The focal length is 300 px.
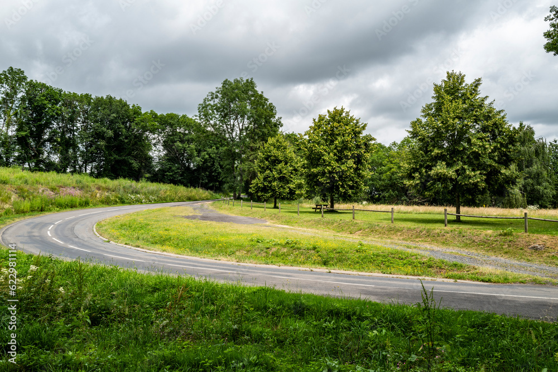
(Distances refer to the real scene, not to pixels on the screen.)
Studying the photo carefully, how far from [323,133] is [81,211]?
27644 millimetres

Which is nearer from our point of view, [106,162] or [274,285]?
[274,285]

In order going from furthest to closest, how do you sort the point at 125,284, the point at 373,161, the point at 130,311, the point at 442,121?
1. the point at 373,161
2. the point at 442,121
3. the point at 125,284
4. the point at 130,311

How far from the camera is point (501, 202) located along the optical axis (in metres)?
41.6

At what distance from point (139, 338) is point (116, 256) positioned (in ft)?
34.0

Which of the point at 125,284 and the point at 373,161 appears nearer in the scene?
the point at 125,284

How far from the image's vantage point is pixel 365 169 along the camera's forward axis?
3497cm

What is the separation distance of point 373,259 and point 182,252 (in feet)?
32.4

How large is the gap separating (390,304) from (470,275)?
755 cm

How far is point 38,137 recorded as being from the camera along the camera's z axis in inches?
2245

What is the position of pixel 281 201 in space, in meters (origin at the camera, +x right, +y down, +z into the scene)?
(0.41, 2.58, 49.62)

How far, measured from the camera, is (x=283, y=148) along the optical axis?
42375 mm

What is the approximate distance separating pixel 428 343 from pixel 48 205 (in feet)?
119

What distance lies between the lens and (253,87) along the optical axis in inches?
2249

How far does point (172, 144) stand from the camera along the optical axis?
74188mm

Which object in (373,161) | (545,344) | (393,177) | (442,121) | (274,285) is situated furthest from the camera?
(373,161)

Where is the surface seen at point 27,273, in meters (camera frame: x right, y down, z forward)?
(-5.84, 2.02, 6.98)

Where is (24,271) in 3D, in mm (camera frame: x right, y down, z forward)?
(-6315, 2130, 7449)

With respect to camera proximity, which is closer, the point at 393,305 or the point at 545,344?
the point at 545,344

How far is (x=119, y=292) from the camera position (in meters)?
6.32

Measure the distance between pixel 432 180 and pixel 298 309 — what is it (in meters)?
21.9

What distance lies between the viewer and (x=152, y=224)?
76.9 feet

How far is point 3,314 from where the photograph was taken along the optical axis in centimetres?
495
